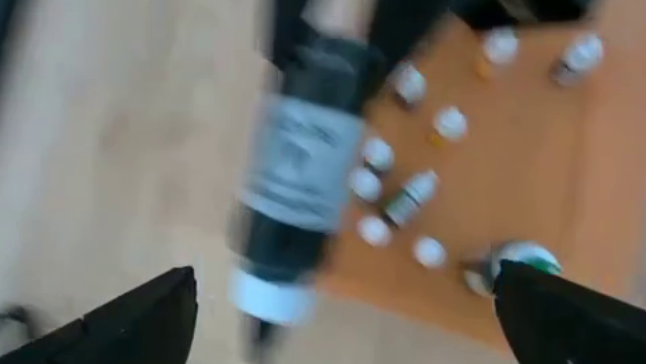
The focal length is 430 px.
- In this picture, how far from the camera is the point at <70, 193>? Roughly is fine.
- I'd say 36 cm.
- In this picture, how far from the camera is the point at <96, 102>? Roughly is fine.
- I'd say 37 cm.
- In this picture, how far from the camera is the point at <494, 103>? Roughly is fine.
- I'd say 34 cm.
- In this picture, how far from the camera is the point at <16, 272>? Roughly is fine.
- I'd say 35 cm.
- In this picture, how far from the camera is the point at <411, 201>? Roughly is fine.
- I'd say 31 cm.
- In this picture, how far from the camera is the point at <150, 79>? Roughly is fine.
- I'd say 37 cm.
